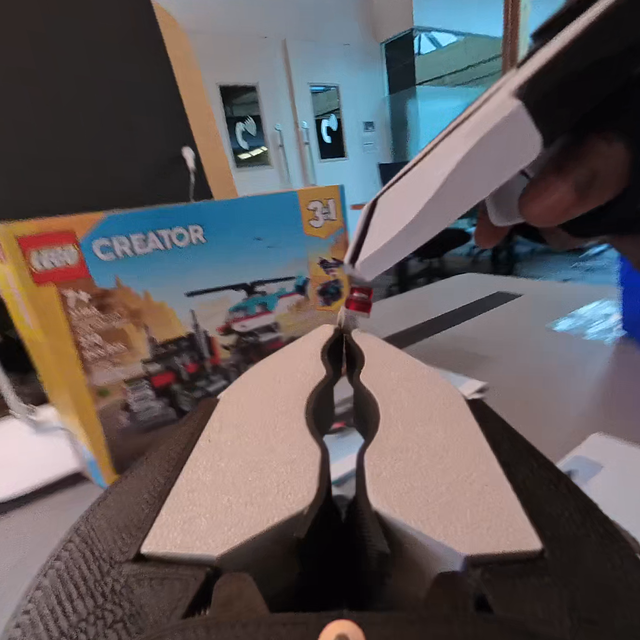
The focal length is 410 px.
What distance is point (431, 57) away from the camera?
528.0 centimetres

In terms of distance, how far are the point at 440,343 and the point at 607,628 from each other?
0.458 m

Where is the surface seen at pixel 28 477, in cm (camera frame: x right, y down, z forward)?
(-23.0, 12.8, 33.6)

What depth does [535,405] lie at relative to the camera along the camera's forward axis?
1.091 feet

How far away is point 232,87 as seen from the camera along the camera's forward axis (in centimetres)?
463.3

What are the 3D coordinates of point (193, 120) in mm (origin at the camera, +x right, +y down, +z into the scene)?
(-118, -188, 432)

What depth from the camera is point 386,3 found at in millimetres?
5243

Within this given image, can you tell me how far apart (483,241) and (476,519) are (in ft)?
0.390

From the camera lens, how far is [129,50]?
0.407m

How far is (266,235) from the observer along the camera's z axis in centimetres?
35.5

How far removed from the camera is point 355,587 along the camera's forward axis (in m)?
0.191

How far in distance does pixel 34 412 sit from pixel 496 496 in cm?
46.4

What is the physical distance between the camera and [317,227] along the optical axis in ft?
1.261

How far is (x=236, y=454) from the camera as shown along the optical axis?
0.261 feet

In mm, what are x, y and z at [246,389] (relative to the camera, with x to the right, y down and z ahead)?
(-17, 17, 98)
